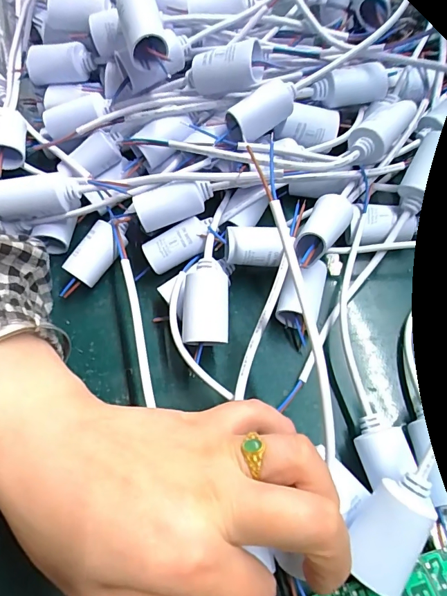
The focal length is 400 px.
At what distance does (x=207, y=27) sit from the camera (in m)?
0.29

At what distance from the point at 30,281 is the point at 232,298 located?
127 millimetres

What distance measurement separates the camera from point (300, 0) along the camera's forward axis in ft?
0.99

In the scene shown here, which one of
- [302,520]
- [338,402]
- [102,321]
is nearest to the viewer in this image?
[302,520]

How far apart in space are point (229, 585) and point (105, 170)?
269mm

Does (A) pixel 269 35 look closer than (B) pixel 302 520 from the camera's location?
No

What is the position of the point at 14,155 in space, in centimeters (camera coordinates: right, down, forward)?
(-15.4, -10.5, 29.8)

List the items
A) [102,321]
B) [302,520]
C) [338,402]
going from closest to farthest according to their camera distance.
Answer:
[302,520], [338,402], [102,321]

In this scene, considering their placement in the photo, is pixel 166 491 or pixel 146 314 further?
pixel 146 314

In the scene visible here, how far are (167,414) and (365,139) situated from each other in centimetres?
20.7

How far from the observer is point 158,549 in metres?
0.14

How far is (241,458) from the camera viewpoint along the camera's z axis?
167 millimetres

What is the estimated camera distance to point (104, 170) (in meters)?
0.30

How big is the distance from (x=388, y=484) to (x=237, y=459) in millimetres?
77

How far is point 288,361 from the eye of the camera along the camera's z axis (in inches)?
10.33

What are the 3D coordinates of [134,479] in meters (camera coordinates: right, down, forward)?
(-0.034, 0.070, 0.155)

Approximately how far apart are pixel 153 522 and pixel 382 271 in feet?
0.79

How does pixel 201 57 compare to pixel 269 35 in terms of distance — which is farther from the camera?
pixel 269 35

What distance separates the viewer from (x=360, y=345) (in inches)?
10.32

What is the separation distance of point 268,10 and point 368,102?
9.7 cm

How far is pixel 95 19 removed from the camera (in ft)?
0.93

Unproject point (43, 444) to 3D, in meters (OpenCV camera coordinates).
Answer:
(-0.070, 0.057, 0.159)

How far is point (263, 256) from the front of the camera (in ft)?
0.85
